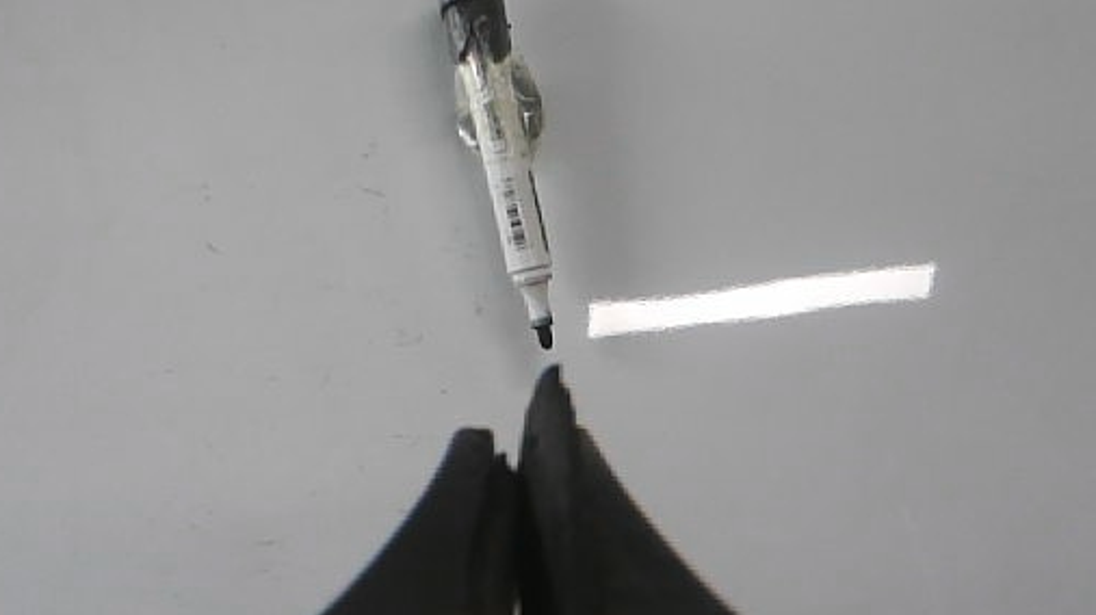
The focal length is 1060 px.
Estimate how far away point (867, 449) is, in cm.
35.1
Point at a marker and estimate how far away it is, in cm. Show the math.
Location: (499, 137)
Endpoints: (471, 148), (540, 137)
Apparent size = sqrt((540 - 471)**2 + (148 - 137)**2) = 70 px
True size ~ 2.3 cm
Distance from the camera = focal length * true size / apparent size = 1060 * 2.3 / 70 = 34.8 cm
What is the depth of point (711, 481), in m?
0.350
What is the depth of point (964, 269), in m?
0.359
